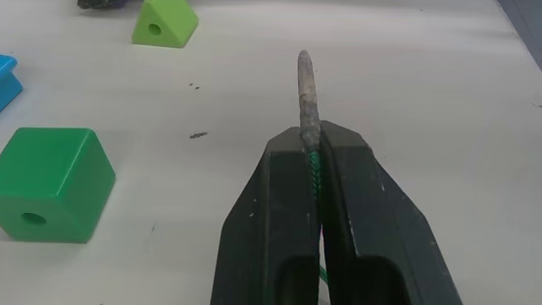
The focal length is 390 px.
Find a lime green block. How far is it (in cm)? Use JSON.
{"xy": [45, 190], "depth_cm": 11.9}
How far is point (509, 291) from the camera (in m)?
0.117
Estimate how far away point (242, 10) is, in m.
0.255
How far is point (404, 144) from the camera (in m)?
0.163
